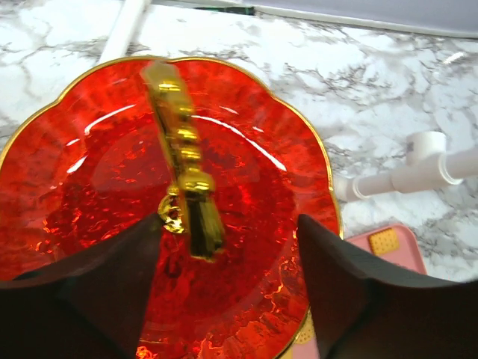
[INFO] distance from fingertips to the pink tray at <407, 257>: 41.3 cm
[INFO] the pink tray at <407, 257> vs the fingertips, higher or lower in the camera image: lower
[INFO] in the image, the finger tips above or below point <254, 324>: above
